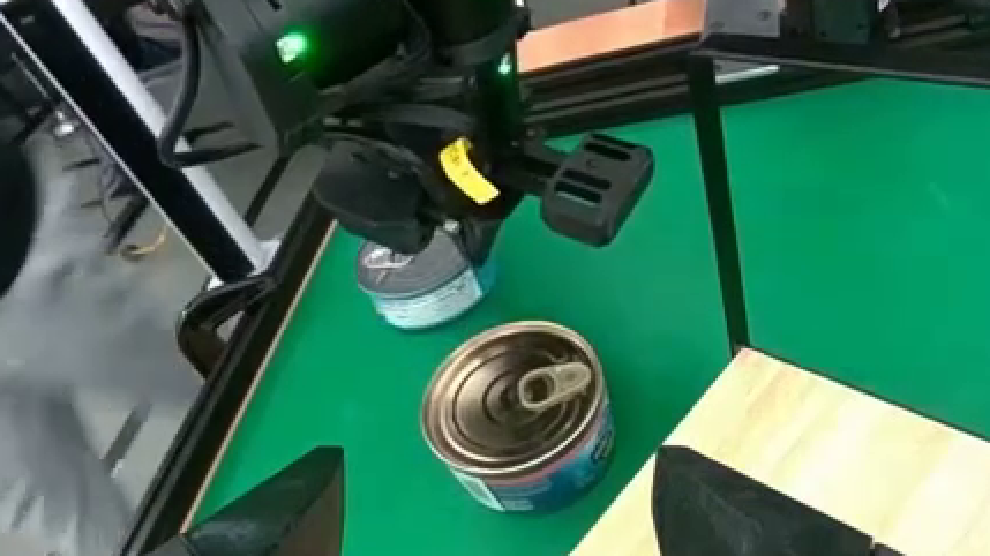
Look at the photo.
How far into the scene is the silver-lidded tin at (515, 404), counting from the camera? 12.9 inches
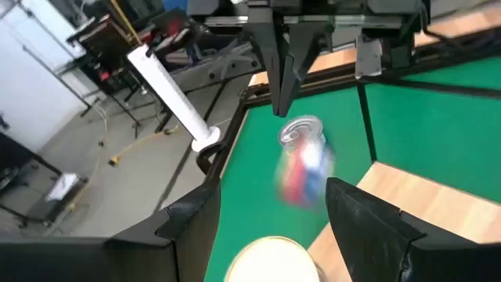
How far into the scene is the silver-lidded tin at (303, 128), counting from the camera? 18.6 inches
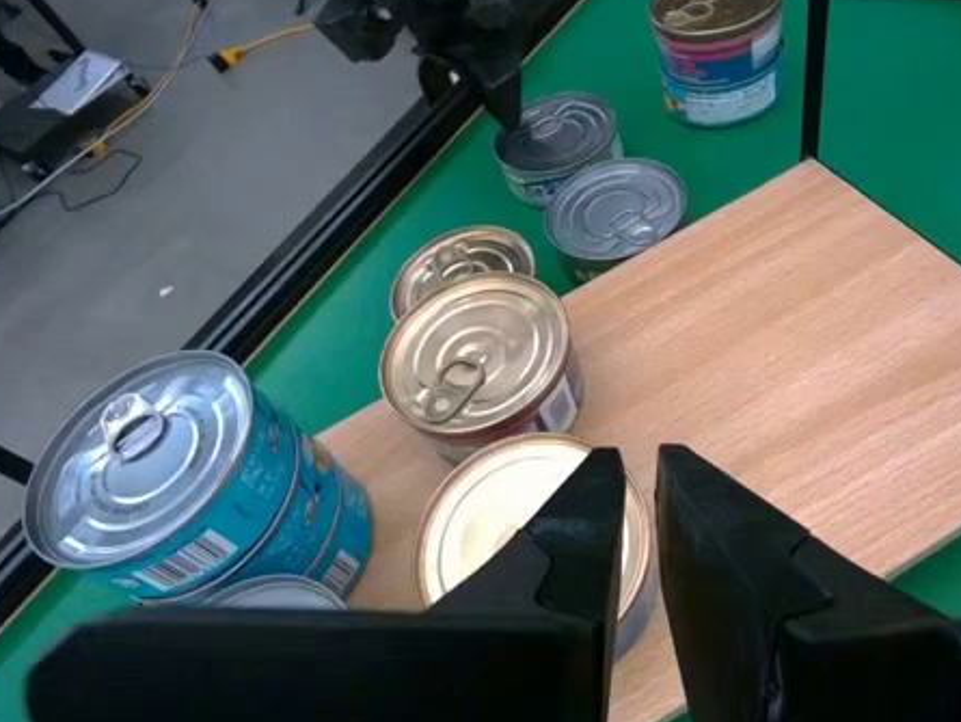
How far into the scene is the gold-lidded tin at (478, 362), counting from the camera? 11.5 inches
